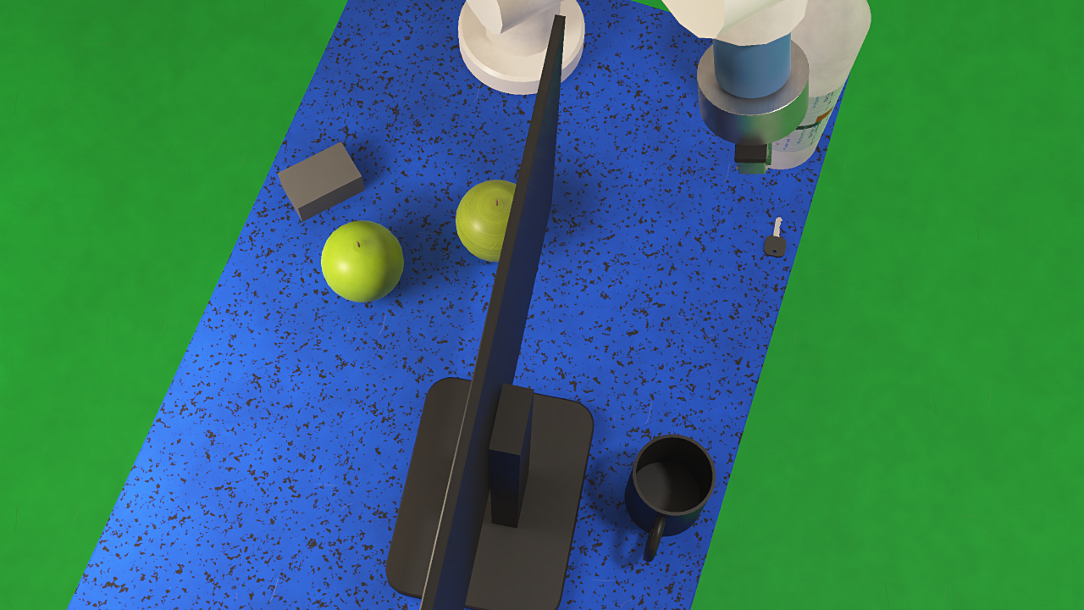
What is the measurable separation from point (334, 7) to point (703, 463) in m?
1.277

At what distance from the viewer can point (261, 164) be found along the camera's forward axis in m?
2.178

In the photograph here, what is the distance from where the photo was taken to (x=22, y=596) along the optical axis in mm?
1928

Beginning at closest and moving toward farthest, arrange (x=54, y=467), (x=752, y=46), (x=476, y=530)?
(x=752, y=46) → (x=476, y=530) → (x=54, y=467)

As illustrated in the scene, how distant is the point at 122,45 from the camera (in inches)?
88.56

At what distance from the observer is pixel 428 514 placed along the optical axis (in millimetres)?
1330

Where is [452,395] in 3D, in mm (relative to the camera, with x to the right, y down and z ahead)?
(-89, 90, 1374)

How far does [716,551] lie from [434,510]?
74.9 cm

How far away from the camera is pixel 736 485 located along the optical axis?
2011 mm

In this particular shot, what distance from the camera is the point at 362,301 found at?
1383 mm

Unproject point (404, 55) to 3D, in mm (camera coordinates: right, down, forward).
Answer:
(-151, -275, 1524)

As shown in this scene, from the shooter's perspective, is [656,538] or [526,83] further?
[526,83]

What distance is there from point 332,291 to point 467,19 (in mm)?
335

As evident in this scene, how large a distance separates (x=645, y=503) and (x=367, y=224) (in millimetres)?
391

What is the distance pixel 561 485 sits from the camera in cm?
134.4

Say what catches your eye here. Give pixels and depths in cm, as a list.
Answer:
- block (321,181): 142.9 cm
- monitor (498,434): 108.2 cm

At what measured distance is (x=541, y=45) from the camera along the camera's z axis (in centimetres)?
147.6

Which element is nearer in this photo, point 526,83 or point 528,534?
point 528,534
